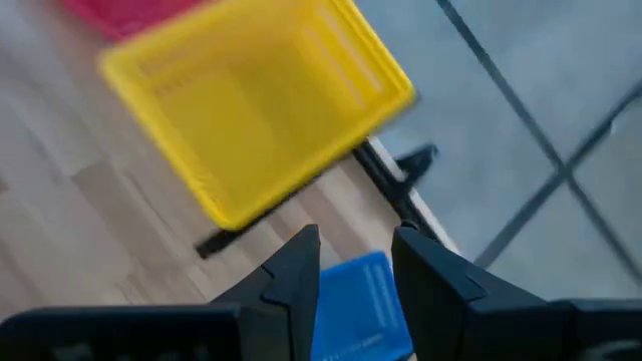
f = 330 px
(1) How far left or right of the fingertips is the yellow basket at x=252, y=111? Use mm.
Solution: 68 left
